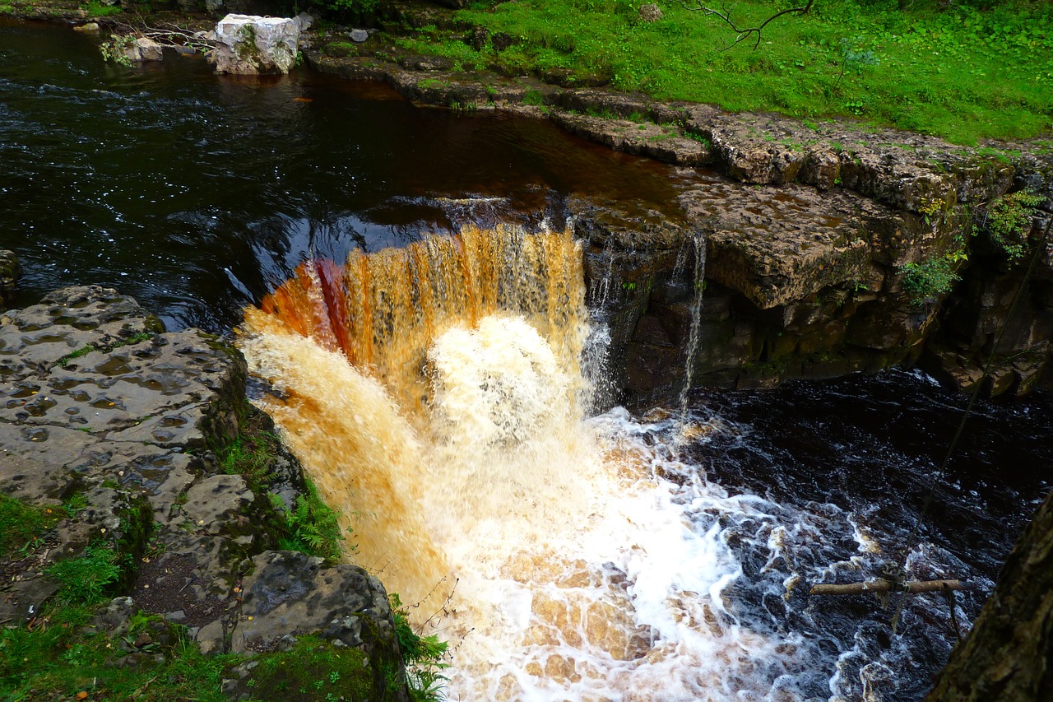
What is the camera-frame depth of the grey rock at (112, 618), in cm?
321.1
